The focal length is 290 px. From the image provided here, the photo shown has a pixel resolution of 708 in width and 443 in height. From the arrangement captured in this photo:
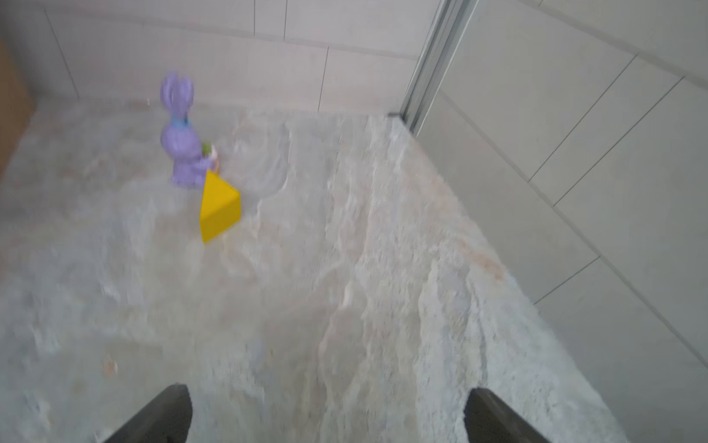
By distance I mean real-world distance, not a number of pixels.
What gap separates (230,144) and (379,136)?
0.655ft

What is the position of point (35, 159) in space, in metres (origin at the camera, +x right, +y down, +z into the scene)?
(-0.294, -0.054, 0.243)

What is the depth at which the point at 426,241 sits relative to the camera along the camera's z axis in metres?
0.302

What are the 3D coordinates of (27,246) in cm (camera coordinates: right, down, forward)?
(-24.2, 1.7, 19.3)

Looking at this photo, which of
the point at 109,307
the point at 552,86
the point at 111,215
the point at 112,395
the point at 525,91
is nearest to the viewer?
the point at 112,395

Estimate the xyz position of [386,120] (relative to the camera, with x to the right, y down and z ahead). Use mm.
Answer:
(46, -142, 447)

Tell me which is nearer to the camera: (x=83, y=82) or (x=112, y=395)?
(x=112, y=395)

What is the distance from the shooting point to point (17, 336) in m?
0.158

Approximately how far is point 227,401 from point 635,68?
0.376 meters

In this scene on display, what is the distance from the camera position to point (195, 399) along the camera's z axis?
0.538 feet

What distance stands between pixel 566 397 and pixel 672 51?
24.8cm

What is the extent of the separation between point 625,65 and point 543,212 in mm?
130

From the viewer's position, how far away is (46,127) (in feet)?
0.889

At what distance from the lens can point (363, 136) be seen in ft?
1.322

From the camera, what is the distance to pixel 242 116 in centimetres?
36.3

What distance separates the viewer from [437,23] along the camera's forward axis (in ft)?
1.341

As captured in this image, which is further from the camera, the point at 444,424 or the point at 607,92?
the point at 607,92

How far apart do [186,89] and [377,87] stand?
30.4 centimetres

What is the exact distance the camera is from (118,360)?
0.542 ft

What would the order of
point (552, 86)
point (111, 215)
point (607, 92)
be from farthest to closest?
point (552, 86) > point (607, 92) > point (111, 215)

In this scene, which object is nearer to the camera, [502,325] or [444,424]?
[444,424]

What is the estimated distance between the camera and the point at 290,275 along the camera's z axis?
0.773 feet

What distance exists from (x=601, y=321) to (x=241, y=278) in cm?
32.1
